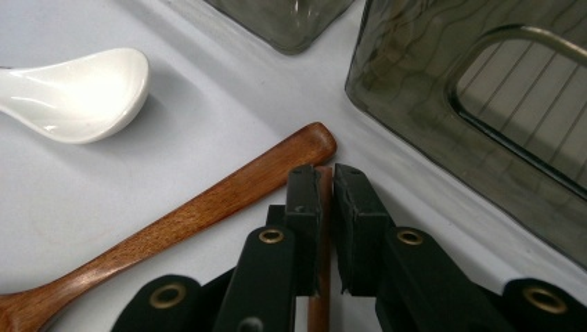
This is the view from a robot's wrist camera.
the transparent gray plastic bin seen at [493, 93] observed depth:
12.1 cm
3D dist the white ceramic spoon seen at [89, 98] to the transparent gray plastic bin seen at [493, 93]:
16.0 cm
